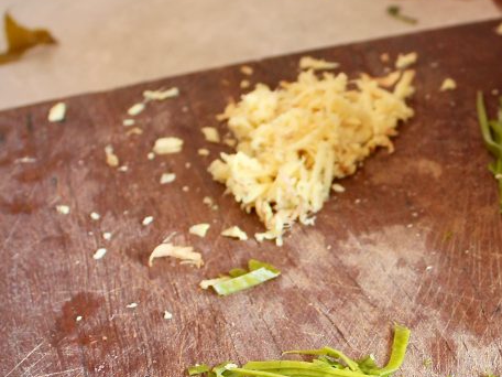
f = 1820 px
quick q: the green seaweed piece near (242, 278) under 0.46 m from the cam? (Y/N)
N
Guess how far the point at (456, 295) is from the lens. Use m.
0.739 m
Along the viewing direction, how far away is the point at (255, 141), in m?
0.815 m
Estimate depth: the point at (8, 190). Use m.
0.824 m
Give me the range from the camera to the point at (247, 301). Use m.
0.745 m
Determine the distance from the green seaweed piece near (242, 278) to the point at (247, 301). Use m.
0.011 m
